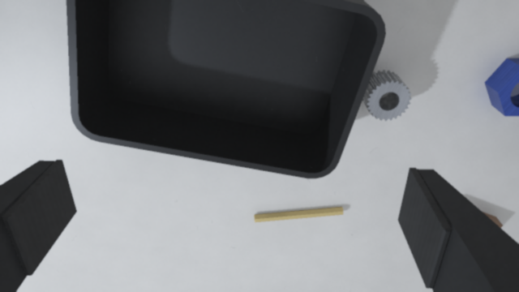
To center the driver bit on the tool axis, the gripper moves 1.2 in to the right and 5.1 in down.
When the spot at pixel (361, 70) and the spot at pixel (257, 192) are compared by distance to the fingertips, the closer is the spot at pixel (361, 70).
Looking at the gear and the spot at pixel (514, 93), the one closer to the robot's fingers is the gear.
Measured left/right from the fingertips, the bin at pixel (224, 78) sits 0.8 in to the left.
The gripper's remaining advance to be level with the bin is 5.8 in.
